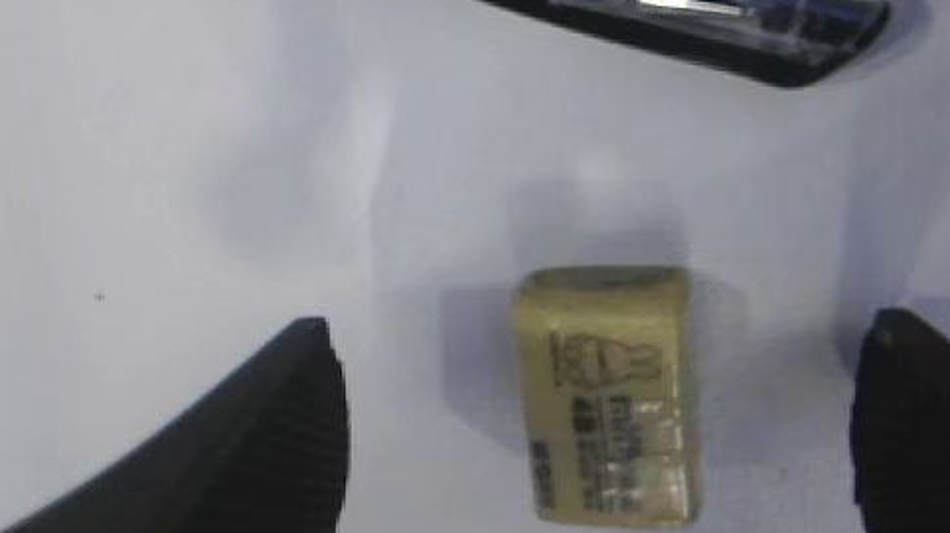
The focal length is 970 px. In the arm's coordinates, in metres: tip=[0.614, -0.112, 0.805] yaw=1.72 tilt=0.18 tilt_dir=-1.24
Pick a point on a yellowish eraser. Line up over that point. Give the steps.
Yellowish eraser: pixel (605, 364)
Going straight down, the gripper lands at: (592, 340)
Gap right in the image ≈ 0.003 m
Gap up in the image ≈ -0.002 m
Image right, in the arm's axes = (cos(yaw), sin(yaw)) = (cos(1.72), sin(1.72)) = (-0.149, 0.989)
Image up, in the arm's axes = (-sin(yaw), cos(yaw)) = (-0.989, -0.149)
Move = gap right × image right + gap up × image up = 0.003 × (-0.149, 0.989) + (-0.002) × (-0.989, -0.149) = (0.002, 0.003) m
Target = tip + move = (0.614, -0.112) + (0.002, 0.003) = (0.616, -0.109) m
Length of the move = √(0.002² + 0.003²) = 0.004 m
Lined up before the move (within 0.02 m)? 0.004 < 0.02, so yes
